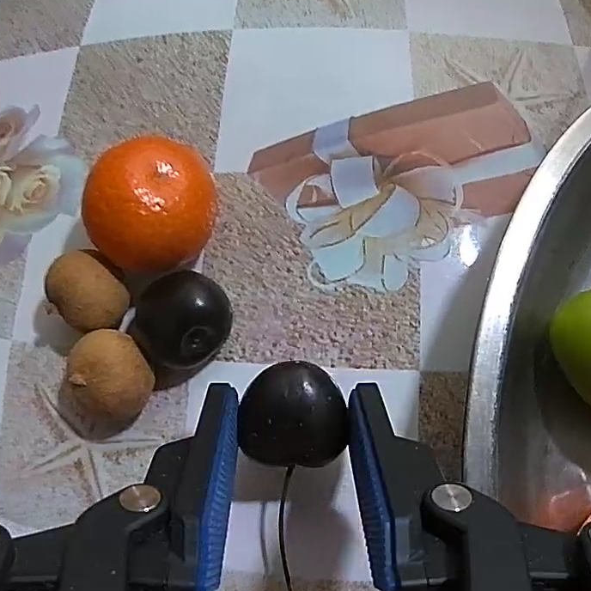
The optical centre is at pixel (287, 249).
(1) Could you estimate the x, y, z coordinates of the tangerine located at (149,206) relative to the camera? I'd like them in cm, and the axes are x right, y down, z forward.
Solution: (-3.7, -1.5, 13.7)
